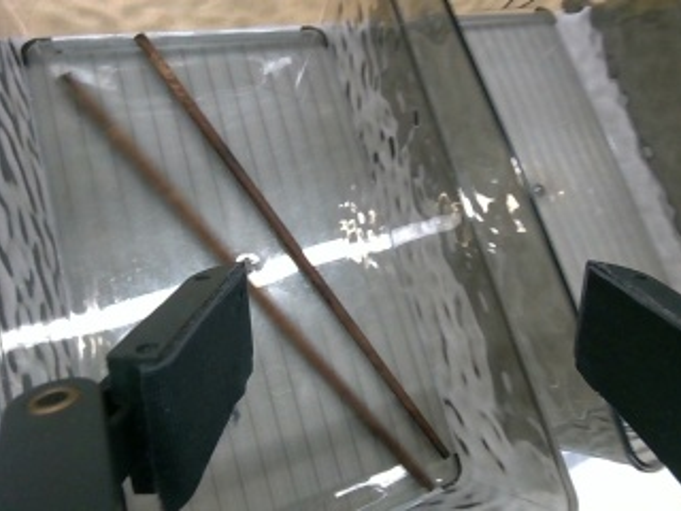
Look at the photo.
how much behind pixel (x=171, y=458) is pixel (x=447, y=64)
13.7cm
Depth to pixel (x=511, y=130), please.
28.2cm
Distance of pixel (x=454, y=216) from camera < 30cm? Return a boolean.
true
